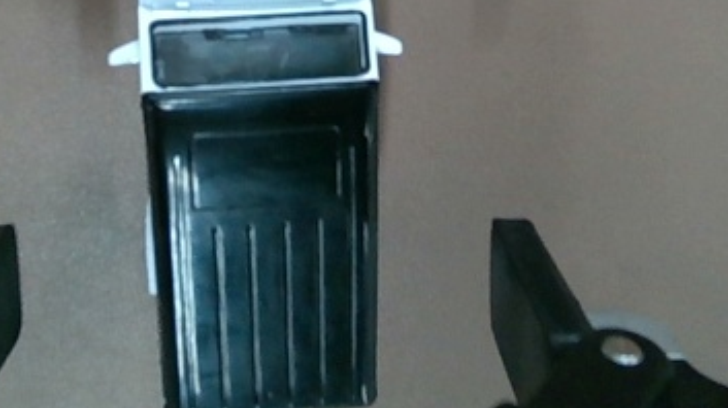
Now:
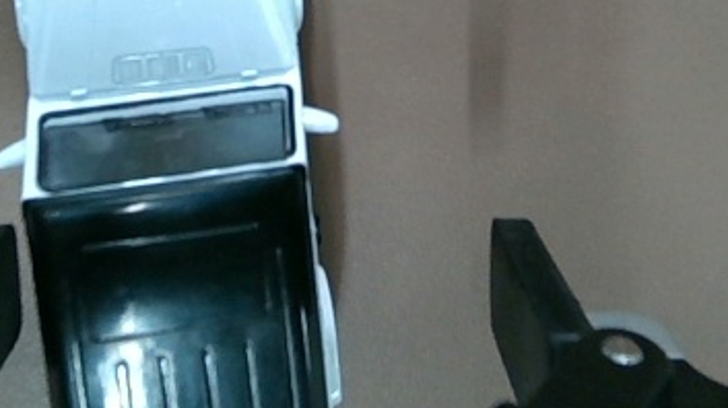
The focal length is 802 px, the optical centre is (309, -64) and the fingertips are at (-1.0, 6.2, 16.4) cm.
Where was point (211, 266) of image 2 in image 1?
[295, 157]
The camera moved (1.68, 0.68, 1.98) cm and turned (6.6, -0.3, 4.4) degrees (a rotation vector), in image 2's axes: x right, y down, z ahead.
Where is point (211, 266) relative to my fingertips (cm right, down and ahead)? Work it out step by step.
Match in image 1: (295, 157)
Lens distortion: small
Without the rotation = (295, 157) rotated by (-6.6, 0.3, -4.4) degrees = (320, 260)
Parallax in x = 320 − 211 = 109 px
Pixels from centre = 320 − 309 = 11 px
Depth = (focal length × move right − pixels from centre × move ahead) ÷ parallax = (802 × 1.68 − 11 × 1.98) ÷ 109 = (1347.36 − 21.78) ÷ 109 = 1325.58 ÷ 109 = 12.2 cm
Right of the camera = (x − centre x) × depth ÷ focal length = (211 − 309) × 12.2 ÷ 802 = -1.5 cm
Down from the camera = (y − centre y) × depth ÷ focal length = (266 − (-64)) × 12.2 ÷ 802 = 5.0 cm
From the fingertips = (right, down, depth) − fingertips = (-1.5, 5.0, 12.2) − (-1.0, 6.2, 16.4) = (-0.5, -1.2, -4.2) cm
Would the fingertips close on that exact spot? maybe
